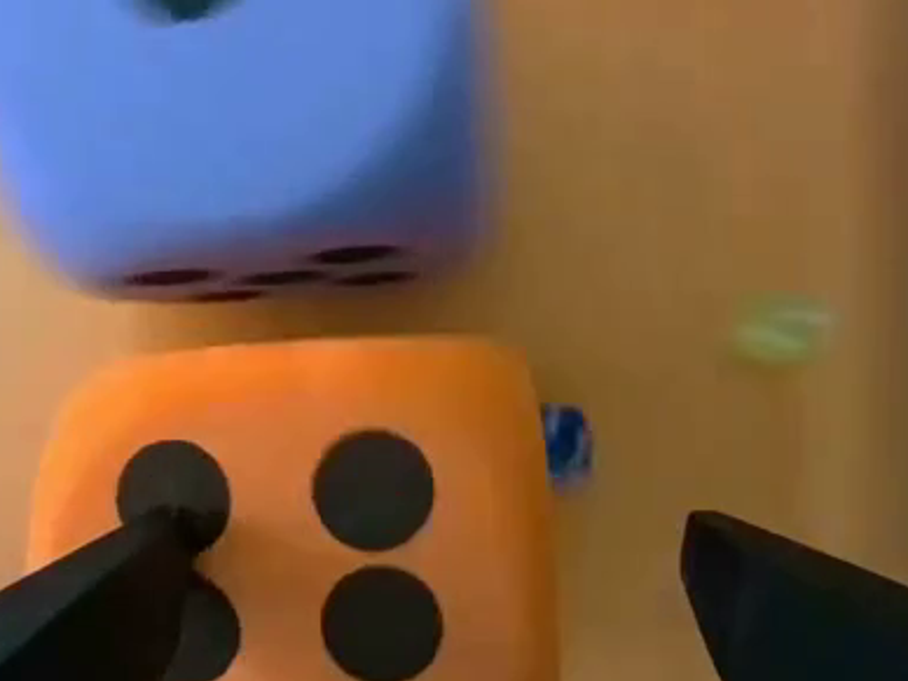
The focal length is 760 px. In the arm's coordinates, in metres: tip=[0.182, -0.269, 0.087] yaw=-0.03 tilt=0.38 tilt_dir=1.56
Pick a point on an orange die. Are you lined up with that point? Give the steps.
Orange die: at (310, 602)
Going straight down, the gripper lands at: (433, 550)
Offset right in the picture ≈ -0.017 m
Offset up in the picture ≈ -0.006 m
Picture right, in the arm's axes = (cos(yaw), sin(yaw)) = (cos(-0.03), sin(-0.03)) = (1.000, -0.030)
Picture up, in the arm's axes = (-sin(yaw), cos(yaw)) = (0.030, 1.000)
Move = offset right × picture right + offset up × picture up = -0.017 × (1.000, -0.030) + (-0.006) × (0.030, 1.000) = (-0.017, -0.005) m
Target = tip + move = (0.182, -0.269) + (-0.017, -0.005) = (0.165, -0.274) m
Distance to move = √((-0.017)² + (-0.005)²) = 0.018 m
Lined up (within 0.02 m)? 0.018 < 0.02, so yes
